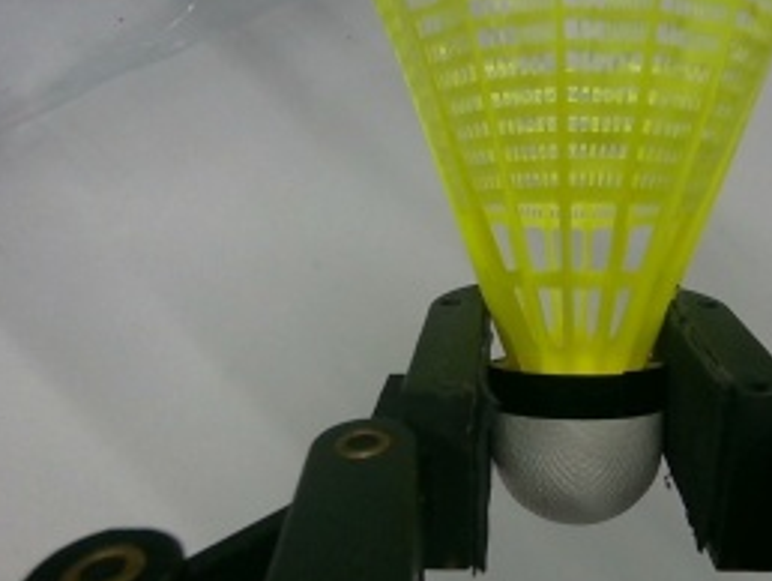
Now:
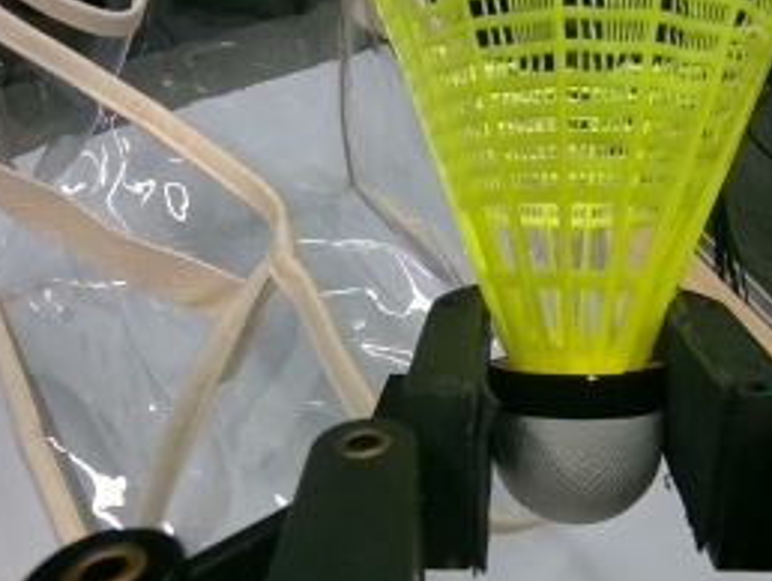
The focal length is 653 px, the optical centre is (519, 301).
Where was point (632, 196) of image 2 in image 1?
moved
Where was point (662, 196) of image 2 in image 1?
moved
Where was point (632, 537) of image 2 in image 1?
hidden
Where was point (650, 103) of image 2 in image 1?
moved
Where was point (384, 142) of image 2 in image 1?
out of view
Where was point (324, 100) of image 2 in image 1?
out of view
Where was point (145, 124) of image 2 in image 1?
out of view
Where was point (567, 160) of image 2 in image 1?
moved
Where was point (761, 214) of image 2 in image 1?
out of view
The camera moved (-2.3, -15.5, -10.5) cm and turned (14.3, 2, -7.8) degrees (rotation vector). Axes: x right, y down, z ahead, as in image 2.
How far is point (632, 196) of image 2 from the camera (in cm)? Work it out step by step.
Same point in image 1: it moved, so can't triangulate
Depth ≈ 6.8 cm
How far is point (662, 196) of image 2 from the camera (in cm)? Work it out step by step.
Same point in image 1: it moved, so can't triangulate
Depth ≈ 6.9 cm
